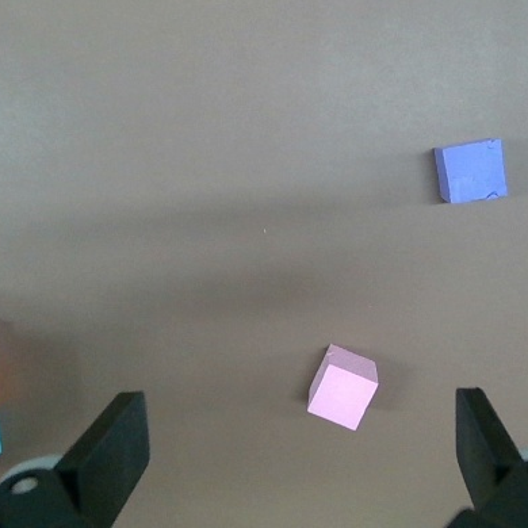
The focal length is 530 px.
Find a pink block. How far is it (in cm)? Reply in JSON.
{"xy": [344, 385], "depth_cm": 57.2}
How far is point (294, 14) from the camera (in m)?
0.582
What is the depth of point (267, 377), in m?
0.635
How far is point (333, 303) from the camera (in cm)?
62.2
